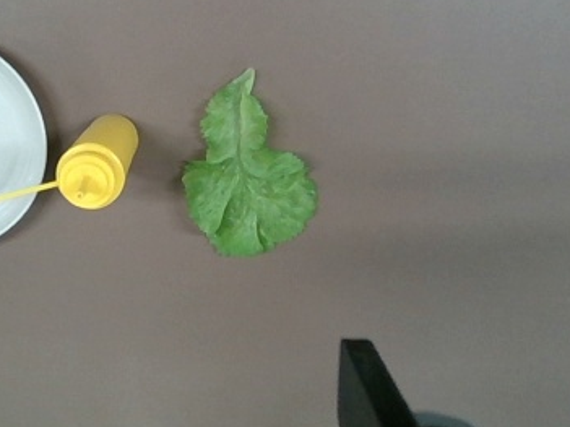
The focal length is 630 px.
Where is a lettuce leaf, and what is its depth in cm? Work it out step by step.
Position in the image: (250, 194)
Opposite edges: (206, 113), (277, 243)
Size in pixels = √((277 − 206)² + (243 − 113)²) = 148 px
Actual size ≈ 13.8 cm
Depth = focal length × actual size / size in pixels = 630 × 13.8 / 148 = 58.7 cm
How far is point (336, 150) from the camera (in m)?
0.581
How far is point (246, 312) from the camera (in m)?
0.607
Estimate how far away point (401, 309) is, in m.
0.607
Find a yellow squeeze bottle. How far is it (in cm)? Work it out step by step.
Position in the image: (95, 166)
Opposite edges: (78, 140), (124, 183)
Size in pixels = √((124 − 78)² + (183 − 140)²) = 63 px
Actual size ≈ 4.4 cm
Depth = focal length × actual size / size in pixels = 630 × 4.4 / 63 = 44.0 cm
